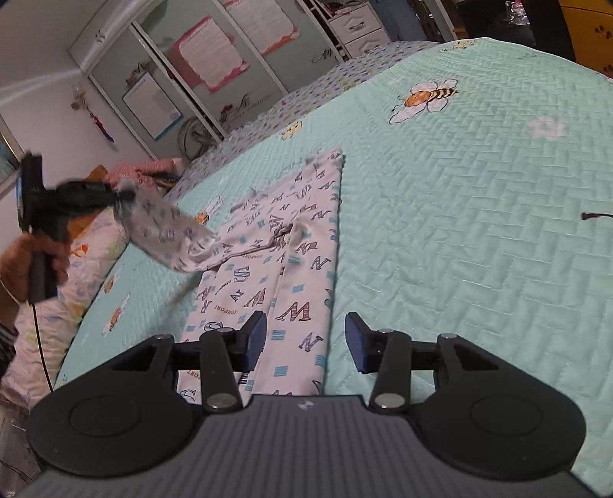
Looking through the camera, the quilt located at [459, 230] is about 8.3 inches away.
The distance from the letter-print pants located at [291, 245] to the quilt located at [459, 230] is 6.8 inches.
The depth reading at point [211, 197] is 30.3 inches.
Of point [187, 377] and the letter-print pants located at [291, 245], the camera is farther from the letter-print pants located at [291, 245].
